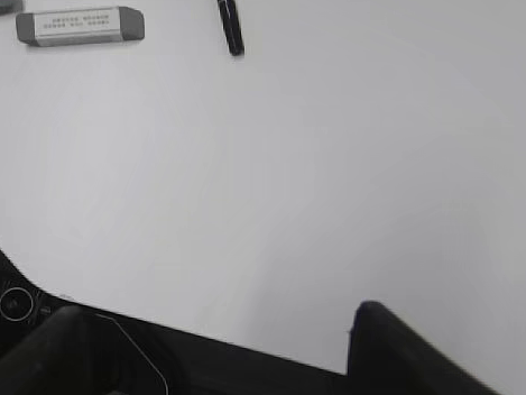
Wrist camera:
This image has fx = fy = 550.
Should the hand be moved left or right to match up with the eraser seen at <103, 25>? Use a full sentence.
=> Relative to the end effector, the eraser seen at <103, 25> falls on the left.
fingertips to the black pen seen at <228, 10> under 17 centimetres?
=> no
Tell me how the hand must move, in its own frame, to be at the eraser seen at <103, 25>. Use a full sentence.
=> Using the gripper's own axes, the move from the fingertips to the eraser seen at <103, 25> is 5.7 centimetres left, 5.2 centimetres up and 20.6 centimetres forward.
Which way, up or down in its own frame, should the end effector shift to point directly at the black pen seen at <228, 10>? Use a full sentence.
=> To aim directly at the black pen seen at <228, 10>, the end effector must shift, in its own frame, up.
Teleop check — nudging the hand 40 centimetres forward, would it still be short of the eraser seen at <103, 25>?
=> no
